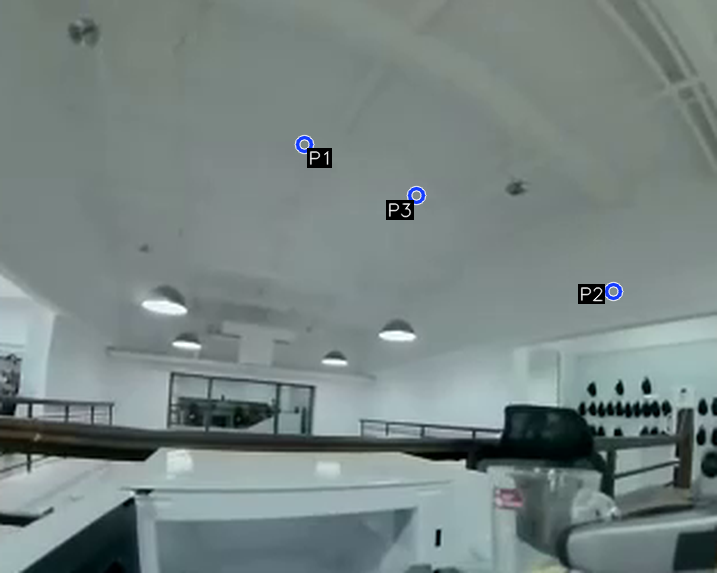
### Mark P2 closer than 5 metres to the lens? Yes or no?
Yes

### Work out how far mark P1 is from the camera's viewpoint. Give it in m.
3.43 metres

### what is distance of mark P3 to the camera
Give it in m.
3.91 metres

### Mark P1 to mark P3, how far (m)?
1.28 metres

